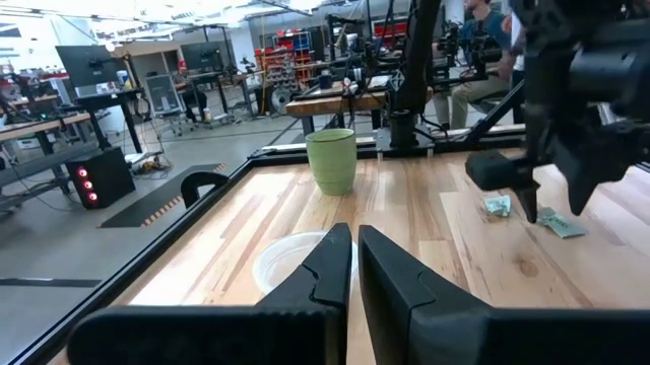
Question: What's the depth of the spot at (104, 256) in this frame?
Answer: 222.2 centimetres

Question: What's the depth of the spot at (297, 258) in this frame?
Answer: 41.1 centimetres

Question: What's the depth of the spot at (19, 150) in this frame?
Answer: 359.0 centimetres

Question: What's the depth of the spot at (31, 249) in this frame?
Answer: 246.7 centimetres

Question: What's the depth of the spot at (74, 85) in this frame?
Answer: 313.3 centimetres

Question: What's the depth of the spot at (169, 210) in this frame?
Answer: 274.5 centimetres

